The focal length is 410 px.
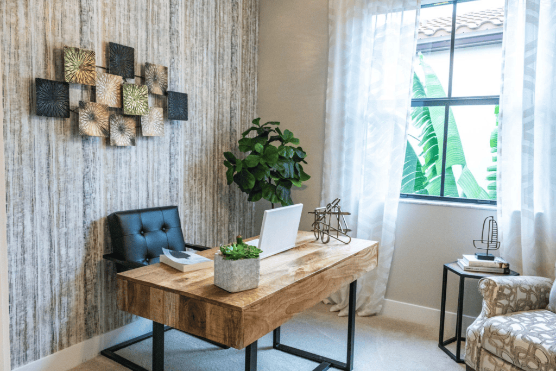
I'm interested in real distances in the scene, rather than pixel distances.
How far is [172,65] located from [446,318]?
2.69 meters

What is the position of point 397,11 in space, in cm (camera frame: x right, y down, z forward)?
(89, -129, 306)

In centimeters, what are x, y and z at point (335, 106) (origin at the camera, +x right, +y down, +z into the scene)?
(47, -64, 333)

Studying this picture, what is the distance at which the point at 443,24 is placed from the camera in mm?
3145

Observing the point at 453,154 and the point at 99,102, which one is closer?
the point at 99,102

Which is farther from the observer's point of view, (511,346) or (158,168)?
(158,168)

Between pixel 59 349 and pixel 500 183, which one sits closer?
pixel 59 349

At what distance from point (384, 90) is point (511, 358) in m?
1.97

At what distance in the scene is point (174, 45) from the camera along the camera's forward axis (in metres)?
2.89

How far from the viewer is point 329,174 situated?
3.39 m

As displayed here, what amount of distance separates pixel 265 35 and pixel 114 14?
1.58m

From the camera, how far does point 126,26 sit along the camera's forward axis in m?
2.56

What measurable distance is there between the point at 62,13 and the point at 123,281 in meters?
1.49

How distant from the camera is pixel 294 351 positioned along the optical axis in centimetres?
261

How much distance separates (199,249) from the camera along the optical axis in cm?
273

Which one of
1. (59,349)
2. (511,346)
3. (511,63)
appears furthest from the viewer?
(511,63)

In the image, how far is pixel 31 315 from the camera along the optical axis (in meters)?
2.17

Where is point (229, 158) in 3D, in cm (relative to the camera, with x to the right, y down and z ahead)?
(-37, -21, 322)

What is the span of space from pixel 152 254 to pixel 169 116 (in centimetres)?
94

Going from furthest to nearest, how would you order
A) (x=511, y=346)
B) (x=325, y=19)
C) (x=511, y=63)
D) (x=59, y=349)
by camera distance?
(x=325, y=19) > (x=511, y=63) > (x=59, y=349) > (x=511, y=346)

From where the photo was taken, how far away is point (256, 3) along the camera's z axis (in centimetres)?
372

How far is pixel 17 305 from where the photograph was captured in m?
2.11

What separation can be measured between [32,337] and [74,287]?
1.02 feet
